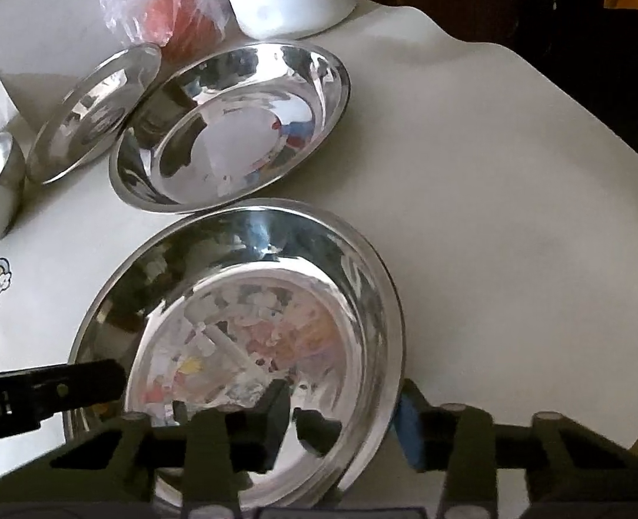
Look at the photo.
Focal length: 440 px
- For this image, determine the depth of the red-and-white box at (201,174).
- I can't see the red-and-white box here.
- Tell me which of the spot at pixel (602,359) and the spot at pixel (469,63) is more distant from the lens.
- The spot at pixel (469,63).
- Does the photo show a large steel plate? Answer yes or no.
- Yes.
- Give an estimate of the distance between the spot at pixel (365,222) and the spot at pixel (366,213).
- ~0.6 cm.
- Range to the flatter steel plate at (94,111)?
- ~36.0 cm.
